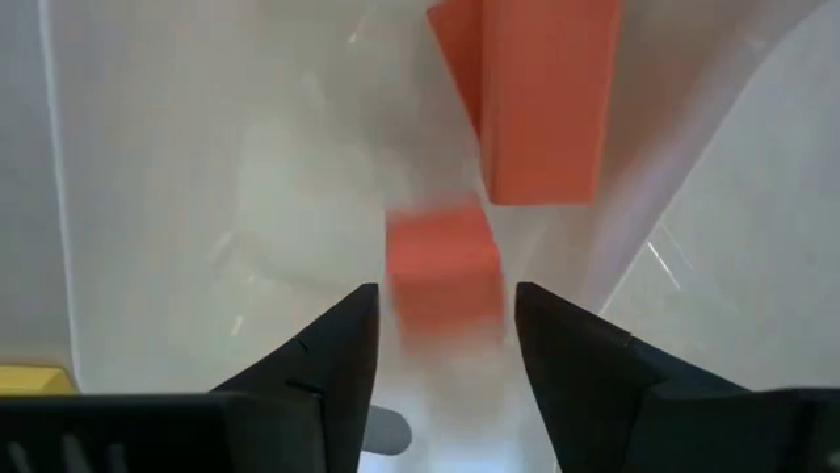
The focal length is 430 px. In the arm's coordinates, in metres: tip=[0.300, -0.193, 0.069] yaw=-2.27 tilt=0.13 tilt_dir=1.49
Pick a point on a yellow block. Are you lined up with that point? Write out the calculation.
Yellow block: at (24, 380)
Where the gripper would land: (462, 201)
Gap right in the image ≈ -0.228 m
Gap up in the image ≈ -0.107 m
Image right, in the arm's axes = (cos(yaw), sin(yaw)) = (cos(-2.27), sin(-2.27)) = (-0.644, -0.765)
Image up, in the arm's axes = (-sin(yaw), cos(yaw)) = (0.765, -0.644)
Move = gap right × image right + gap up × image up = -0.228 × (-0.644, -0.765) + (-0.107) × (0.765, -0.644) = (0.065, 0.243) m
New position = tip + move = (0.300, -0.193) + (0.065, 0.243) = (0.365, 0.050) m
Distance to move = √(0.065² + 0.243²) = 0.252 m
Lined up (within 0.02 m)? 0.252 ≥ 0.02, so no
